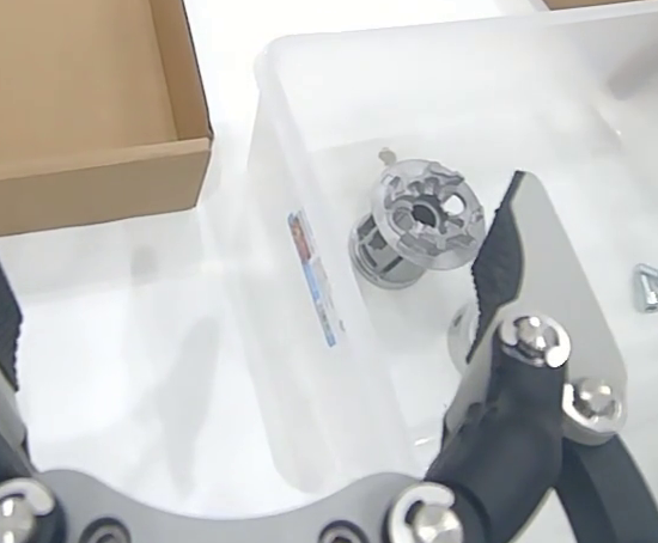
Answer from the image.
I'd like the distance from the camera to the spot at pixel (397, 366). Report lengths in centimeters. Leave out the unit. 32.7
Which is further into the scene, the spot at pixel (422, 303) or the spot at pixel (110, 506)? spot at pixel (422, 303)
Work out how far the spot at pixel (409, 359) is from the camera's viewpoint. Report lengths in centimeters. Leave out the unit. 33.0
how about the spot at pixel (400, 128), is it farther than 80 centimetres from the camera
Answer yes or no. No
